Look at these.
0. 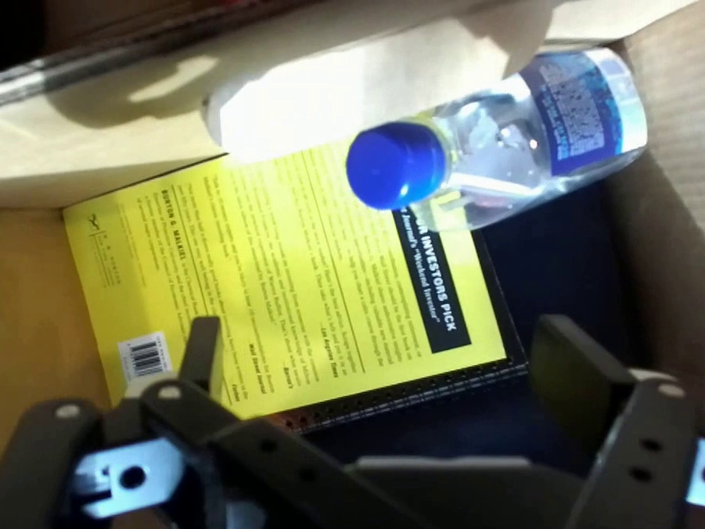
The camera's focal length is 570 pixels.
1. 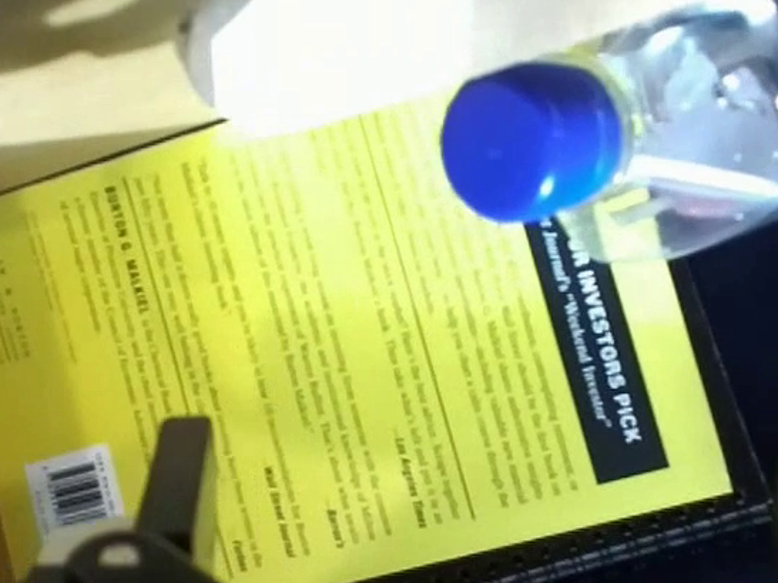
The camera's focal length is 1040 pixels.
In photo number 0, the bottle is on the right.
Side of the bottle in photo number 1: right.
